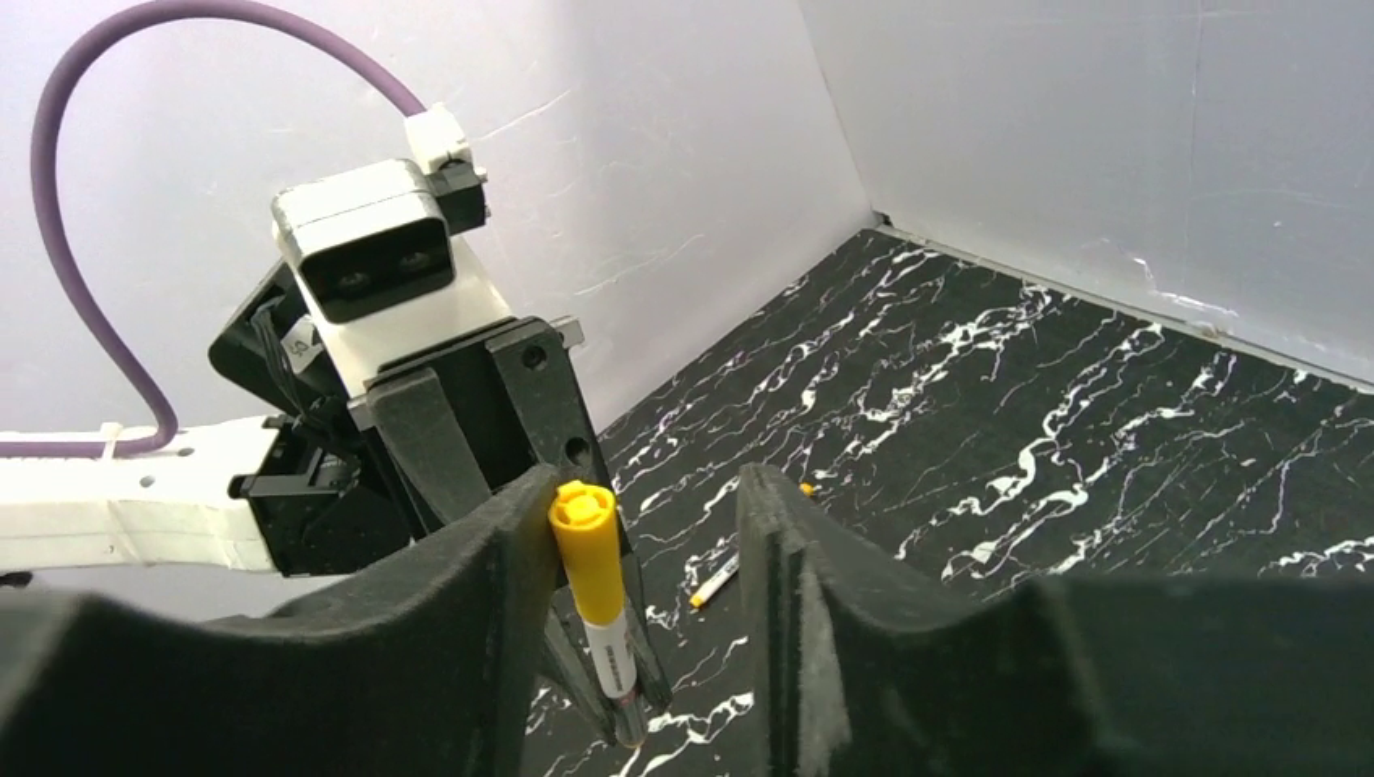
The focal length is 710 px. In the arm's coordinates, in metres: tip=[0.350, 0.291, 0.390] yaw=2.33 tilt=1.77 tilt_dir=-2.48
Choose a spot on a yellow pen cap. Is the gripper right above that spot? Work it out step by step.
Yellow pen cap: pixel (584, 522)
Going straight down, the gripper lands: below the image
Error right in the image ≈ -0.007 m
Error up in the image ≈ -0.020 m (measured parallel to the ground, though from here the point appears above the landing spot)
Image right, in the arm's axes = (cos(yaw), sin(yaw)) = (cos(2.33), sin(2.33)) = (-0.688, 0.725)
Image up, in the arm's axes = (-sin(yaw), cos(yaw)) = (-0.725, -0.688)
Move = error right × image right + error up × image up = -0.007 × (-0.688, 0.725) + (-0.020) × (-0.725, -0.688) = (0.019, 0.009) m
Goal = tip + move = (0.350, 0.291) + (0.019, 0.009) = (0.369, 0.300) m
Distance to move = √(0.019² + 0.009²) = 0.021 m
Lined up (within 0.02 m)? 0.021 ≥ 0.02, so no
